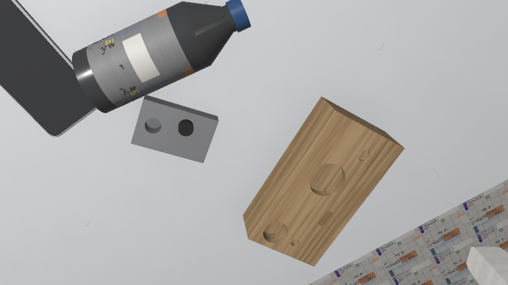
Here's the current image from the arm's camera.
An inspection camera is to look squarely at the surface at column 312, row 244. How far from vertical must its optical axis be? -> 0°
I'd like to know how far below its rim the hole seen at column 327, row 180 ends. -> 1.1 centimetres
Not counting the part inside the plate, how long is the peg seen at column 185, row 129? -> 0.9 centimetres
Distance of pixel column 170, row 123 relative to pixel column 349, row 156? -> 19.3 centimetres
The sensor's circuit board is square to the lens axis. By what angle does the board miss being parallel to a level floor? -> 26°
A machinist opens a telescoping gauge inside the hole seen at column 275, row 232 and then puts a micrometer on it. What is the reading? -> 2.9 centimetres
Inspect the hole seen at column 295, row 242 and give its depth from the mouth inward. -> 0.6 centimetres
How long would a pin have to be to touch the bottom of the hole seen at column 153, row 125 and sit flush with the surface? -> 1.5 centimetres
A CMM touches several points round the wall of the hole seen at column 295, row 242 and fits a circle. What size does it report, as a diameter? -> 1.0 centimetres
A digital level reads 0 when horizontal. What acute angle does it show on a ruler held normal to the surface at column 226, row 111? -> 90°
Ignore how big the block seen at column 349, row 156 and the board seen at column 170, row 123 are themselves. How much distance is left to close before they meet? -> 8.2 centimetres
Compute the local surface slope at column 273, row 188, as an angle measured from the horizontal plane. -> 90°
